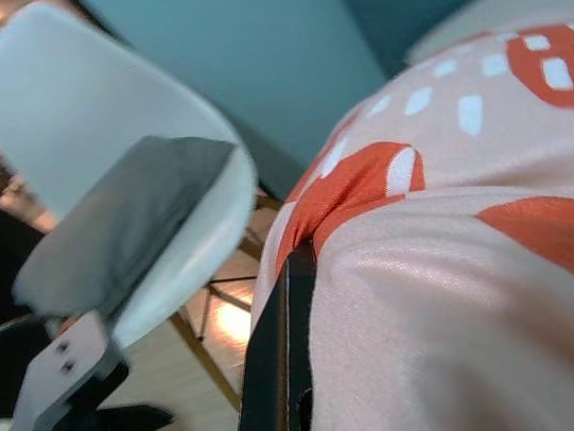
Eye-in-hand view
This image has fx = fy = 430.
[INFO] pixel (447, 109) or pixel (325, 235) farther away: Pixel (447, 109).
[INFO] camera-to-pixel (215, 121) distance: 76 cm.
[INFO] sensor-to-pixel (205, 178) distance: 72 cm.
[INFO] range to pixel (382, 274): 7 cm.
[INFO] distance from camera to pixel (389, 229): 8 cm.
